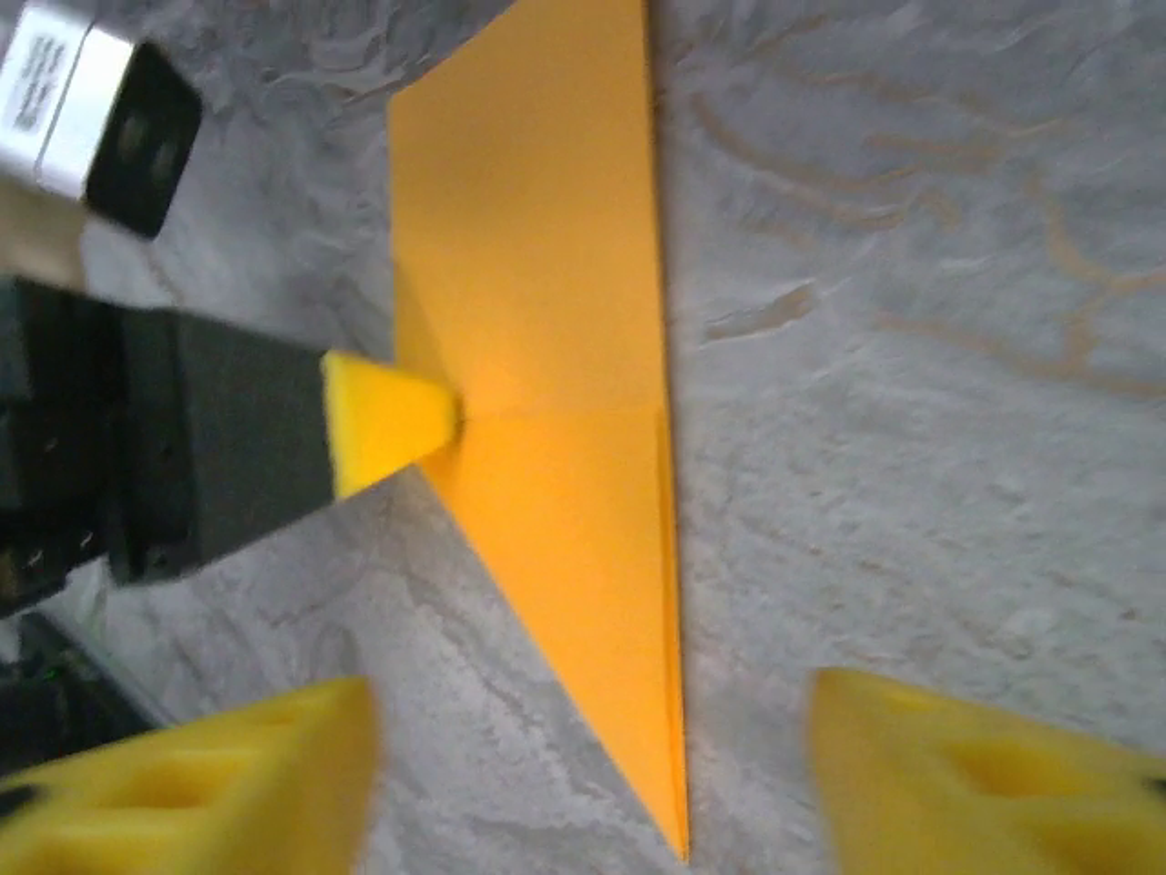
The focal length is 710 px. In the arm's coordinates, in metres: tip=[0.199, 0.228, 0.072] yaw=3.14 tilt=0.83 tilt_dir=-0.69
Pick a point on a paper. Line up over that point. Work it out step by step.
Paper: at (520, 144)
Where the gripper would land: (786, 627)
Gap right in the picture ≈ -0.065 m
Gap up in the picture ≈ 0.114 m
Picture right, in the arm's axes = (cos(yaw), sin(yaw)) = (cos(3.14), sin(3.14)) = (-1.000, 0.002)
Picture up, in the arm's axes = (-sin(yaw), cos(yaw)) = (-0.002, -1.000)
Move = gap right × picture right + gap up × picture up = -0.065 × (-1.000, 0.002) + 0.114 × (-0.002, -1.000) = (0.065, -0.114) m
Target = tip + move = (0.199, 0.228) + (0.065, -0.114) = (0.264, 0.114) m
Length of the move = √(0.065² + (-0.114)²) = 0.131 m
Lined up before moving (within 0.02 m)? 0.131 ≥ 0.02, so no
